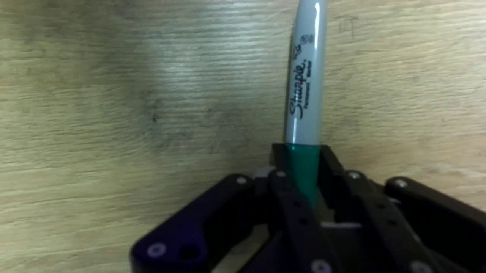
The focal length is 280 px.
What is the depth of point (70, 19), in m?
0.180
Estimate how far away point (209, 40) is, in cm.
18.4
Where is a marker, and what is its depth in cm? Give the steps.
Location: (306, 75)
Opposite edges: (287, 100), (321, 102)
Span in pixels = sqrt((321 - 287)**2 + (102 - 100)**2) = 34 px
Real span ~ 2.0 cm
Depth = focal length * real span / span in pixels = 280 * 2.0 / 34 = 16.5 cm
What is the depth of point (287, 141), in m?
0.164
